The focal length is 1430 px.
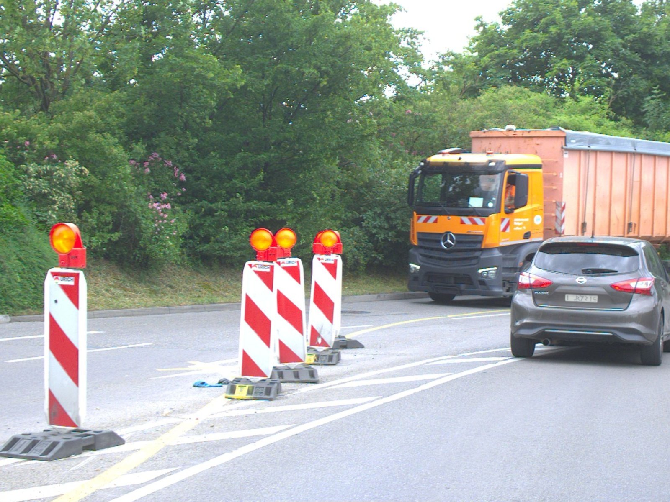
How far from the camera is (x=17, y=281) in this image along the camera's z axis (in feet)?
71.0

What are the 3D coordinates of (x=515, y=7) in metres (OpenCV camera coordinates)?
(6.54, -8.79, 52.02)

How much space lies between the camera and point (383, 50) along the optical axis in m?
30.0

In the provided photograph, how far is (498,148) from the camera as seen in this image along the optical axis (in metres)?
32.7

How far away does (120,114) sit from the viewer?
2660cm

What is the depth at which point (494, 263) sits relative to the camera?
29.9 meters

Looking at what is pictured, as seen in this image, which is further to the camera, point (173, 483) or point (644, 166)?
point (644, 166)

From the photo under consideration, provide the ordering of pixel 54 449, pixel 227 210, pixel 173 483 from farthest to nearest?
pixel 227 210 → pixel 54 449 → pixel 173 483

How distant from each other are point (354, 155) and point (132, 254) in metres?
10.2

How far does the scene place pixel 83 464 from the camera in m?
8.95

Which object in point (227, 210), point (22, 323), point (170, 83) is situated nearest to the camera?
point (22, 323)

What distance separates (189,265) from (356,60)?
551cm

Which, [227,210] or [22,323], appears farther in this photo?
[227,210]

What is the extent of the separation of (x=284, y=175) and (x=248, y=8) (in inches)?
148

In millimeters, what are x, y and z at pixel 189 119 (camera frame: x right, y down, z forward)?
(-2866, -2573, 28246)

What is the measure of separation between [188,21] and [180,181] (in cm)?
322

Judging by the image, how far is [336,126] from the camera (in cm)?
3213

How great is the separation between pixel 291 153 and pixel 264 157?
3.99ft

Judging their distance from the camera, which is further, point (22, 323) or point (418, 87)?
point (418, 87)

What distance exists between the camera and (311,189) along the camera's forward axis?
32.4 meters

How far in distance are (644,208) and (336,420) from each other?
23.9 m

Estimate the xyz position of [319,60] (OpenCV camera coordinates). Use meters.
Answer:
(-0.33, -3.99, 30.26)

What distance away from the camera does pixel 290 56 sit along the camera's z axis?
103ft
